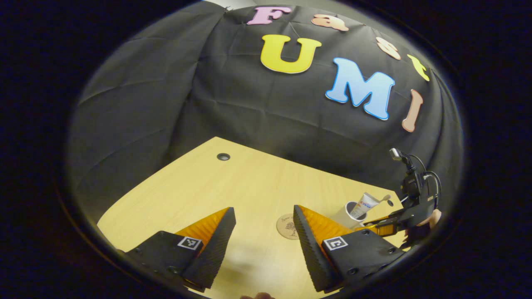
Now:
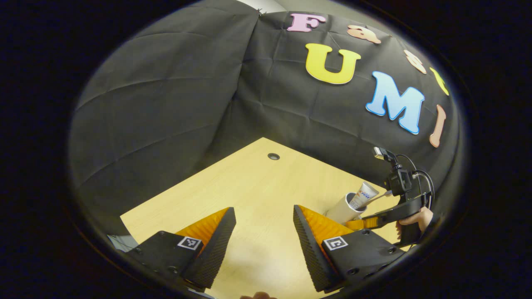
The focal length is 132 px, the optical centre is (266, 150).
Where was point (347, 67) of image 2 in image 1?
[305, 55]
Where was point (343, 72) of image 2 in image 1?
[300, 61]
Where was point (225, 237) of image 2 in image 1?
on the gripper
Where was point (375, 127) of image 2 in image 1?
[337, 115]
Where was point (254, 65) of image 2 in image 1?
[209, 62]
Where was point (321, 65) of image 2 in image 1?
[277, 55]
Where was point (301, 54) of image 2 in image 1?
[256, 46]
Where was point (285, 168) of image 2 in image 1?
[235, 169]
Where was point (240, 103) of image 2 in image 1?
[195, 103]
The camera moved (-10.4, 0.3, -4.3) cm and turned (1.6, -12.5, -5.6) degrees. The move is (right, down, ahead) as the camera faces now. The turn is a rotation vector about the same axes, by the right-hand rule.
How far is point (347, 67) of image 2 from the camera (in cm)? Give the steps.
In image 1: (305, 55)
Lens distortion: too large to triangulate
Depth by eye: about 59.7 cm
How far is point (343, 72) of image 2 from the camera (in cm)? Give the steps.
In image 1: (300, 61)
Lens distortion: too large to triangulate
Depth by eye: about 62.7 cm
